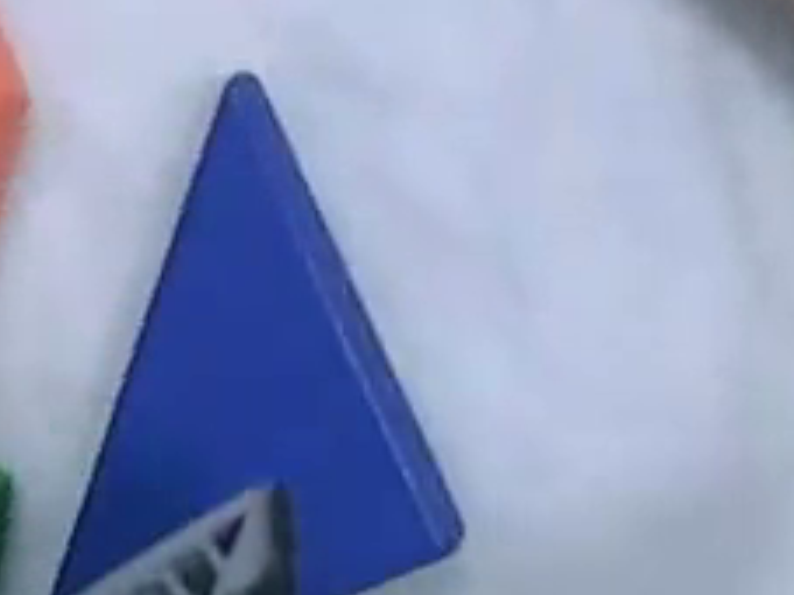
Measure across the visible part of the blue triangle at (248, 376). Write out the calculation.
Physical span ≈ 2.8 cm
Opposite edges: (138, 339), (426, 438)
Apparent span = √((426 − 138)² + (438 − 339)²) = 305 px
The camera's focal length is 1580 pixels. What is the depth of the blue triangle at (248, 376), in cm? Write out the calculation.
Distance = focal length × physical span / apparent span = 1580 × 2.8 / 305 = 14.5 cm
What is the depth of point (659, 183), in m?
0.14
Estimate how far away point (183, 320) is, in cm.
14.5
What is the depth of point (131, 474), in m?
0.15
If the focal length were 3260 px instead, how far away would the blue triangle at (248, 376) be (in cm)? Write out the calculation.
Distance = focal length × physical span / apparent span = 3260 × 2.8 / 305 = 29.9 cm
